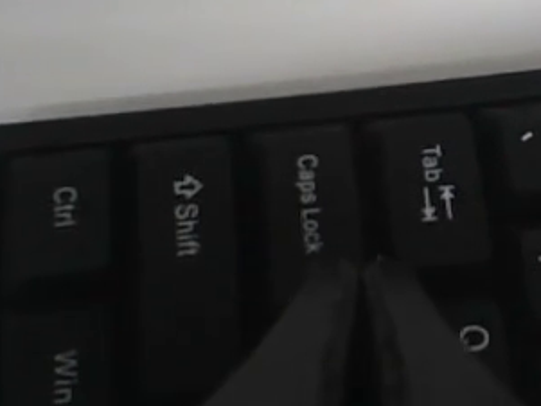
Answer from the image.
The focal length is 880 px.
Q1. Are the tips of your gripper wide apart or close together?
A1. Close together

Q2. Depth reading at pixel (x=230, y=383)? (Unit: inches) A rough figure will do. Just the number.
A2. 3

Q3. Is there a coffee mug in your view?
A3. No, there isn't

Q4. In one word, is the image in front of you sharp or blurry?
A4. Blurry

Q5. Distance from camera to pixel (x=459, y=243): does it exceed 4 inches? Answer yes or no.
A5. Yes.

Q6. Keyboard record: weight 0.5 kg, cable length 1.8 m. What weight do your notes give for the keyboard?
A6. 0.5 kg

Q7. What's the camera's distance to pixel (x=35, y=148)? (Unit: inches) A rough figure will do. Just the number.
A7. 6

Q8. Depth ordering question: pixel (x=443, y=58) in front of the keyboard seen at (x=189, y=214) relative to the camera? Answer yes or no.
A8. No.

